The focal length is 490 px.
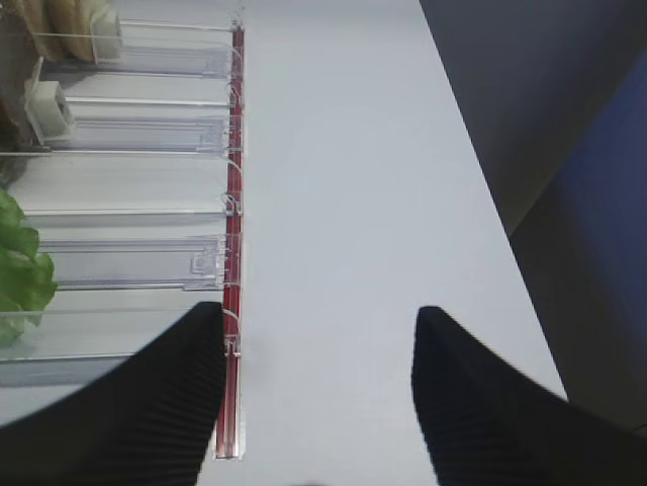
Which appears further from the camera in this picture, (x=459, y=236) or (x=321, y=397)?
(x=459, y=236)

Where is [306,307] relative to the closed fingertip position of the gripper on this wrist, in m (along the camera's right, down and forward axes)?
(-0.012, 0.026, 0.193)

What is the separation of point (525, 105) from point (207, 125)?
0.572 meters

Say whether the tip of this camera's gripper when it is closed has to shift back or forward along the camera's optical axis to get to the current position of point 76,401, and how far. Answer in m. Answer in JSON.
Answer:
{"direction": "back", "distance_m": 0.049}

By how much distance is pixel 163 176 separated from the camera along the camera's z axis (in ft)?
1.202

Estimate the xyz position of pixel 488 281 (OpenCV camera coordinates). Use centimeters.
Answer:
(11.2, 3.7, 34.2)

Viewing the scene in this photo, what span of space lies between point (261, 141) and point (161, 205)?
97 millimetres

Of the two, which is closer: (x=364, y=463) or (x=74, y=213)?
(x=364, y=463)

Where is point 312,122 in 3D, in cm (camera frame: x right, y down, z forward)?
(-1.1, -9.0, 41.9)

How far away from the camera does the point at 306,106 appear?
43.0 cm

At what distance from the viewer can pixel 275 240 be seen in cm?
34.3

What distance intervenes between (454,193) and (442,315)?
0.289 m

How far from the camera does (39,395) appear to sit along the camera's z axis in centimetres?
26.7

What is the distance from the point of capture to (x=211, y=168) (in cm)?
37.6

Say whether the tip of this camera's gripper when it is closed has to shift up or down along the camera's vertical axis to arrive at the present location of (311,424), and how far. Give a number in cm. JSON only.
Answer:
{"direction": "down", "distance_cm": 8.3}

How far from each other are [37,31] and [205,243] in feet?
0.677

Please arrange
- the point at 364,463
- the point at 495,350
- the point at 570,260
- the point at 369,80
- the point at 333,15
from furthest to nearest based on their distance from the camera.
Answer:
the point at 570,260, the point at 333,15, the point at 369,80, the point at 495,350, the point at 364,463

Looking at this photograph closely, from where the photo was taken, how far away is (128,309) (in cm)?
30.1

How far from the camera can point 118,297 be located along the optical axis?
0.306m

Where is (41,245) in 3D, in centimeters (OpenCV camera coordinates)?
(-18.3, 1.1, 32.1)

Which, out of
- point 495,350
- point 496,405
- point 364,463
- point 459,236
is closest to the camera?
point 496,405

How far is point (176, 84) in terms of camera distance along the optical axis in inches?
16.86

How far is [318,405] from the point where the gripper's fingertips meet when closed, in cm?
17.4

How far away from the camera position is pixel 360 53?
1.595ft

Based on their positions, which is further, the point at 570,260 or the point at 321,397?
the point at 570,260

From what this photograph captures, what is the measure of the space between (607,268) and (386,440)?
1.833 ft

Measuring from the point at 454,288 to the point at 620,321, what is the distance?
462mm
